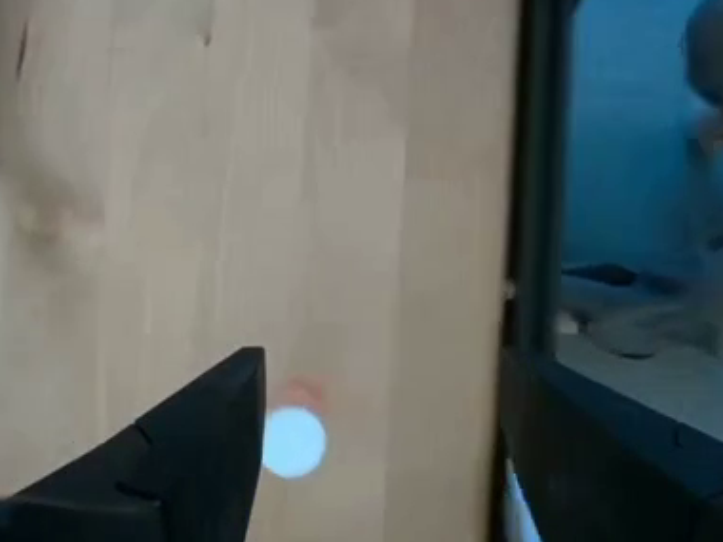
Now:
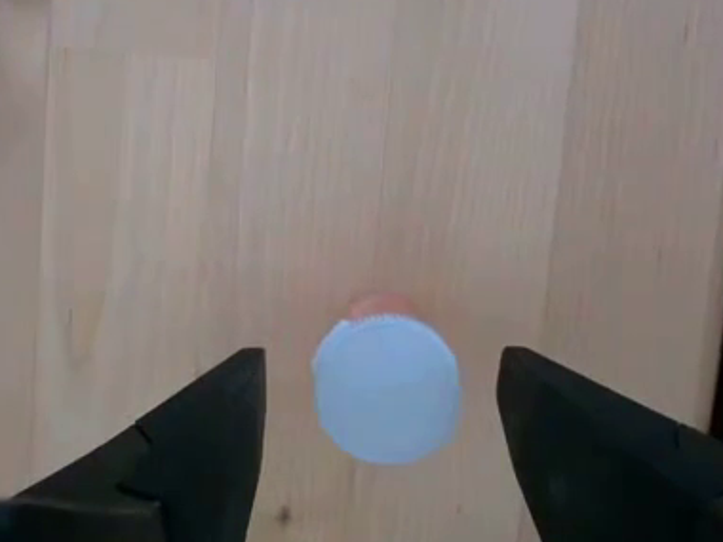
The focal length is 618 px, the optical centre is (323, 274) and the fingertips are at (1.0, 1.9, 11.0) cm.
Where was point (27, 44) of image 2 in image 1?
[85, 243]
